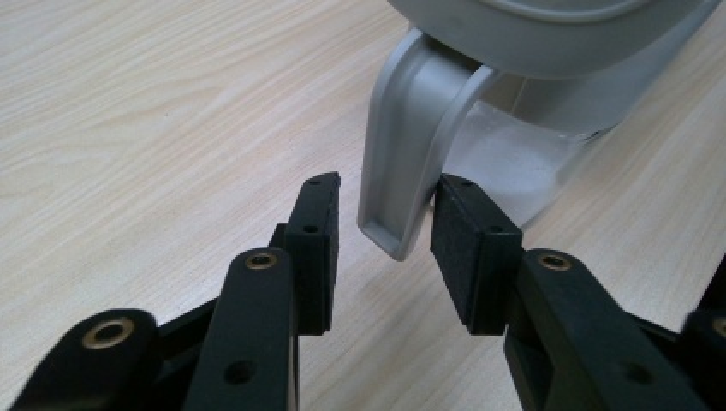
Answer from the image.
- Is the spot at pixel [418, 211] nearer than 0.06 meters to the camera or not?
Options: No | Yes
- No
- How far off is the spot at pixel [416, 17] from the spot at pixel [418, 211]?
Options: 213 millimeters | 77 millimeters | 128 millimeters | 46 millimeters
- 46 millimeters
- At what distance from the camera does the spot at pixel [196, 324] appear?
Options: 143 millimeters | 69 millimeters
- 69 millimeters
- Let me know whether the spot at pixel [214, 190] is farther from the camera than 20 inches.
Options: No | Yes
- No
